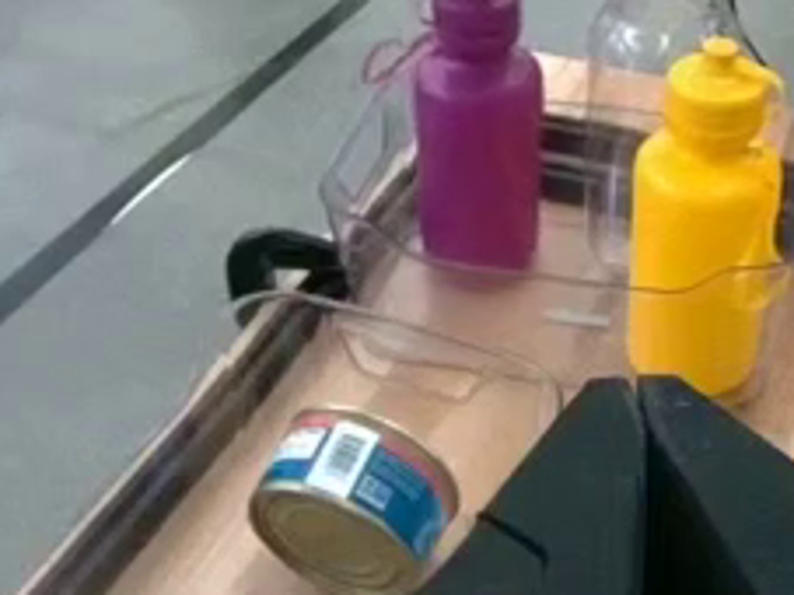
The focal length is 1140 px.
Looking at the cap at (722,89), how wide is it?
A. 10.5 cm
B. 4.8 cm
B
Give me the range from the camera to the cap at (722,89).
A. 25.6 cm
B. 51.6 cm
B
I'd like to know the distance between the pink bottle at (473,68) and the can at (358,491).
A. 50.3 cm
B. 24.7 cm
B
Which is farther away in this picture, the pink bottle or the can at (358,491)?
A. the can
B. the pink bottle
B
